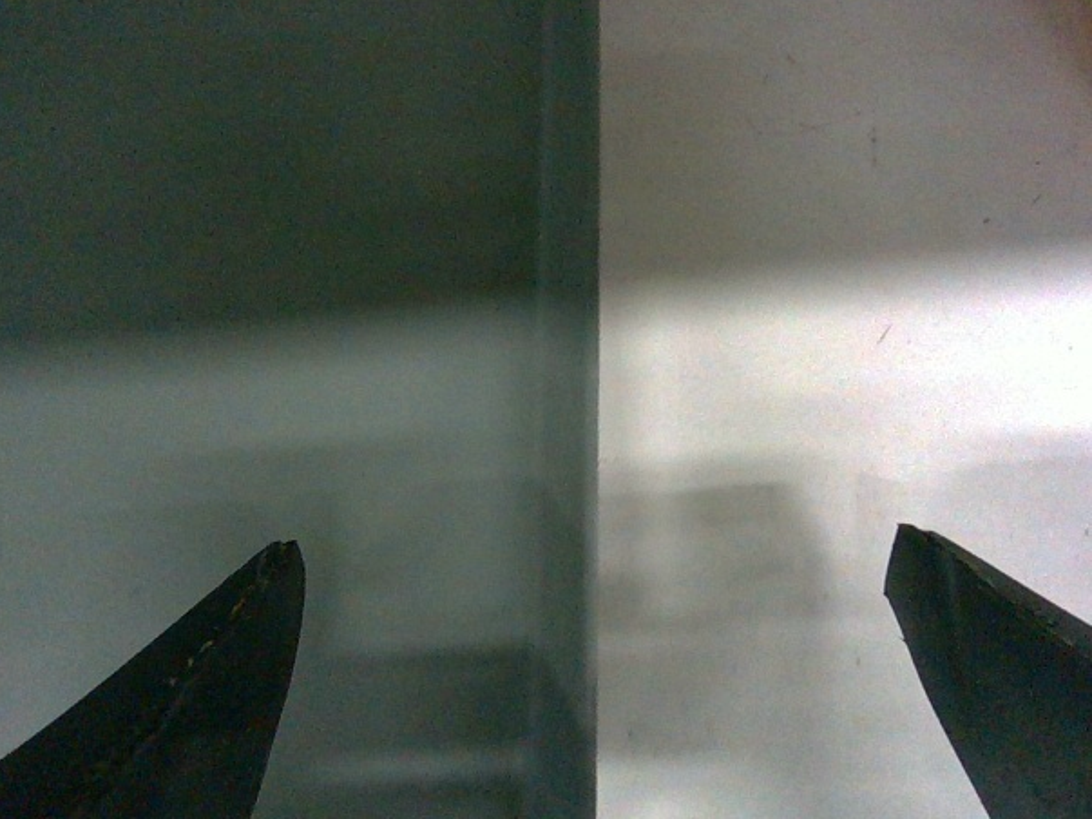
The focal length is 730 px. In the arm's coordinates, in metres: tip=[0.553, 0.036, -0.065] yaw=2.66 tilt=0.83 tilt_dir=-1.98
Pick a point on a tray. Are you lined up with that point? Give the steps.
Tray: at (239, 220)
Spot straight below the gripper: (591, 570)
Error right in the picture ≈ -0.062 m
Error up in the picture ≈ 0.060 m
Picture right, in the arm's axes = (cos(yaw), sin(yaw)) = (cos(2.66), sin(2.66)) = (-0.886, 0.463)
Picture up, in the arm's axes = (-sin(yaw), cos(yaw)) = (-0.463, -0.886)
Move = error right * picture right + error up * picture up = -0.062 * (-0.886, 0.463) + 0.060 * (-0.463, -0.886) = (0.027, -0.082) m
Goal = tip + move = (0.553, 0.036) + (0.027, -0.082) = (0.580, -0.046) m
Length of the move = sqrt(0.027^2 + (-0.082)^2) = 0.086 m
Lined up (within 0.02 m)? 0.086 >= 0.02, so no
